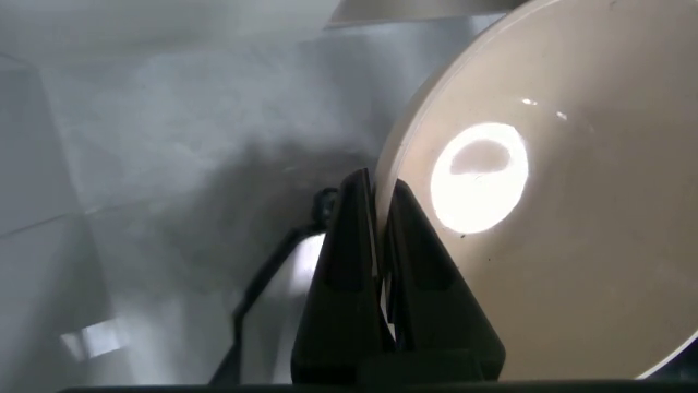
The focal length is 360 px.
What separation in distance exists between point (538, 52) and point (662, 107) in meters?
0.052

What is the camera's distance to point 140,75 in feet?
1.916

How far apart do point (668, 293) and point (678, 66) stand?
0.277ft

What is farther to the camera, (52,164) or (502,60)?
(52,164)

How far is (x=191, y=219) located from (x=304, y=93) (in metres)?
0.315

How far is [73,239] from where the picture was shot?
1.846 feet

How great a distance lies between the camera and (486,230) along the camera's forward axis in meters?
0.167

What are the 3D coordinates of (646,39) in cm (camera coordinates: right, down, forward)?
(9.8, -5.3, 11.6)

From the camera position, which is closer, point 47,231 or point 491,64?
point 491,64

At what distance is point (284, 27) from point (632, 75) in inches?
16.06

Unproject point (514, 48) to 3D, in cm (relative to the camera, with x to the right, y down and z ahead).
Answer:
(5.7, -5.2, 12.0)

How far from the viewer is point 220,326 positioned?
723 millimetres

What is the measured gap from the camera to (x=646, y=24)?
11.1 cm

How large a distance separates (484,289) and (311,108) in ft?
1.884

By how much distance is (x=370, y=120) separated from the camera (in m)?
0.717

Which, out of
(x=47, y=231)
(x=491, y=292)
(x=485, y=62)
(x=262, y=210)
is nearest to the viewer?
(x=485, y=62)

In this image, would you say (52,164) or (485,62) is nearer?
(485,62)

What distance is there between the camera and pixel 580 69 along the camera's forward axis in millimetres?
131

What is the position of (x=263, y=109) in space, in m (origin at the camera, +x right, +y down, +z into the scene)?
(-0.154, -0.166, 0.653)

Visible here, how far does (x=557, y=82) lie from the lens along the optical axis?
5.37 inches

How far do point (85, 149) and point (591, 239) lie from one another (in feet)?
2.270

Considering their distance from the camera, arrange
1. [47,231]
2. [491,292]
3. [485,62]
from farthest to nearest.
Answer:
[47,231] > [491,292] > [485,62]

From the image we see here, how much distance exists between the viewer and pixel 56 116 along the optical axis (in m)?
0.562
